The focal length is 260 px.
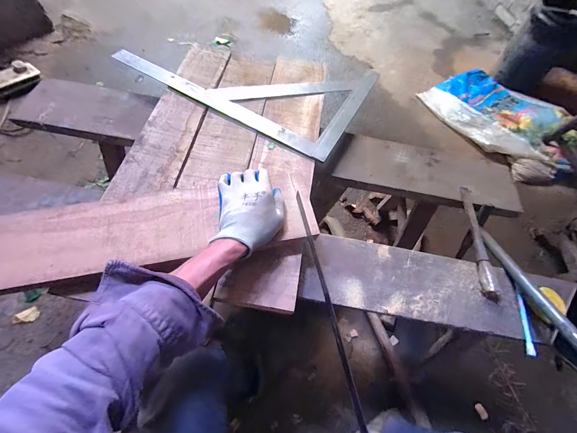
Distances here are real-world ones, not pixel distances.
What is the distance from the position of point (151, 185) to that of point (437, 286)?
587 millimetres

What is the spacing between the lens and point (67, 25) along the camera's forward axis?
1.42 m

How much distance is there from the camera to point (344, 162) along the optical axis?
2.047 feet

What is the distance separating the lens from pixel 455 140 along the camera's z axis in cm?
137.2

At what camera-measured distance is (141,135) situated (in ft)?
1.80

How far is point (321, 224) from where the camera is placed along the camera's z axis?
104.7cm

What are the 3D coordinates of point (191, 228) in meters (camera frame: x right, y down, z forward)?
(-0.163, 0.020, 0.431)

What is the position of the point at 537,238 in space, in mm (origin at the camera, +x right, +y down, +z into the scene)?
(1104, 96, 1134)

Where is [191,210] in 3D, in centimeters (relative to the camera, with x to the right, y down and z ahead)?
(-16.8, -1.0, 44.4)

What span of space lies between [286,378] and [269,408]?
90 millimetres

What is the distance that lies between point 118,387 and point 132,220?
0.27m

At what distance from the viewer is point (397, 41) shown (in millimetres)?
1782

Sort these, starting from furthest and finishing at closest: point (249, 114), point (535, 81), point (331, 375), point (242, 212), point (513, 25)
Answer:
point (513, 25), point (535, 81), point (331, 375), point (249, 114), point (242, 212)

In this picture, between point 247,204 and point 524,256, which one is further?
point 524,256

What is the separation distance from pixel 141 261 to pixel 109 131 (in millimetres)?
370

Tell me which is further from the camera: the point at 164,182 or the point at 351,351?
the point at 351,351

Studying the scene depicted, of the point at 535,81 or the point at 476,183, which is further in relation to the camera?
the point at 535,81

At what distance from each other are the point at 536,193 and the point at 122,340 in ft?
5.72

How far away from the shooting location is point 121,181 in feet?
1.62

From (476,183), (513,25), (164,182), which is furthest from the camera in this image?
(513,25)

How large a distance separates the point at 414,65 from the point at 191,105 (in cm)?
161.8

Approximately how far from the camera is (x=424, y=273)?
19.87 inches

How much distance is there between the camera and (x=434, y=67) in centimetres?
163.8
